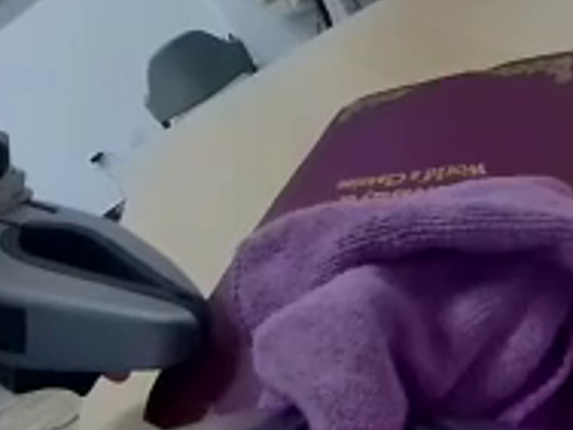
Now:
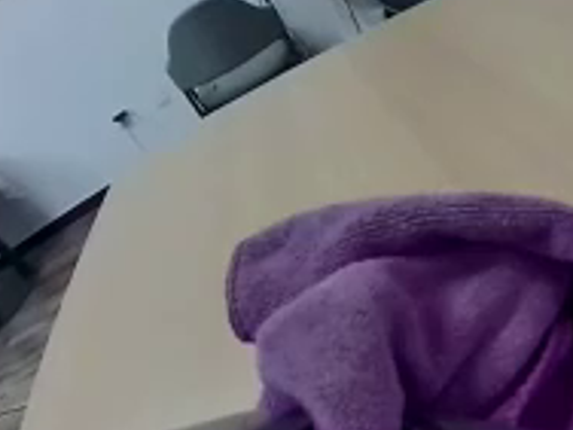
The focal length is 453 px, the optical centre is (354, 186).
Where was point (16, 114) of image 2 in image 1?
out of view
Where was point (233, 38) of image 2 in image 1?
[205, 70]
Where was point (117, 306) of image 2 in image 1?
[175, 195]
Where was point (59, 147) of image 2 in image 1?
[42, 188]
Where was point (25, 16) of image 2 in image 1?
[5, 63]
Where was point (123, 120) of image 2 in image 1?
[100, 161]
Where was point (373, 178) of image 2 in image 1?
[347, 88]
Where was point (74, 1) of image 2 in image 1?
[52, 47]
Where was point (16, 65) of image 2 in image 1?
out of view
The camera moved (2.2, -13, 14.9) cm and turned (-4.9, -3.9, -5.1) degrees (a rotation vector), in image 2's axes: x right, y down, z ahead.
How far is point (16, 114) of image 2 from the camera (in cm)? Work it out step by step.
Match in image 1: out of view, so can't triangulate
Depth ≈ 221.7 cm
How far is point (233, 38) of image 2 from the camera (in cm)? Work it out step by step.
Match in image 1: (205, 70)
Lens distortion: too large to triangulate
Depth ≈ 153.5 cm
